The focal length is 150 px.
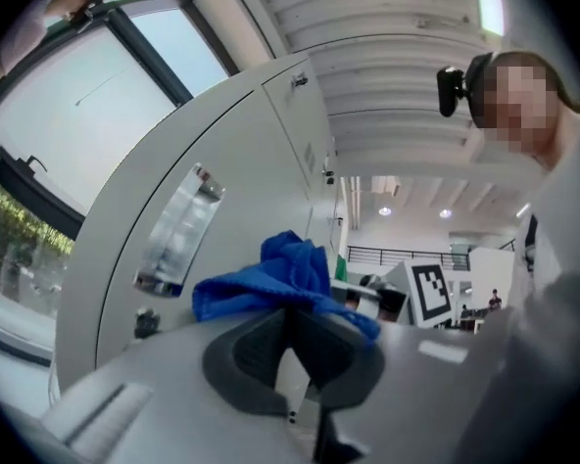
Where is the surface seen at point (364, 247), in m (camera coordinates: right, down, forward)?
(3.236, 0.659, 6.027)

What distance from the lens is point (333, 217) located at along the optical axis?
662 mm

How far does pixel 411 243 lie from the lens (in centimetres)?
502.4

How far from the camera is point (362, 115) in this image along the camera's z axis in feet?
4.073

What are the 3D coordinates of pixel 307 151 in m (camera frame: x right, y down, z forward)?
(0.044, -0.200, 0.338)

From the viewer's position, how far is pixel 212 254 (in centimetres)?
13.3

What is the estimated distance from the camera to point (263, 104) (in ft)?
0.577

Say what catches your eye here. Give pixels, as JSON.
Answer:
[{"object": "blue cloth", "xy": [271, 272]}]

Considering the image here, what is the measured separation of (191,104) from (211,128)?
3.0 centimetres

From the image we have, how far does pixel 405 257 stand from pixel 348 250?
95.50 inches

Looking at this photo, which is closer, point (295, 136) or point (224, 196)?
point (224, 196)

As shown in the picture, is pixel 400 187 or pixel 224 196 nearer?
pixel 224 196

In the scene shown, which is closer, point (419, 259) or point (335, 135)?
point (419, 259)

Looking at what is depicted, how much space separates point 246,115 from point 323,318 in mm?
224

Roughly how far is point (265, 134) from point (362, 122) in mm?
1752

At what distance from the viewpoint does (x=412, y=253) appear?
5.057 meters

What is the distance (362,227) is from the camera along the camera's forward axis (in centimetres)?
619.9

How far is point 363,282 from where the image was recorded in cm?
18.0
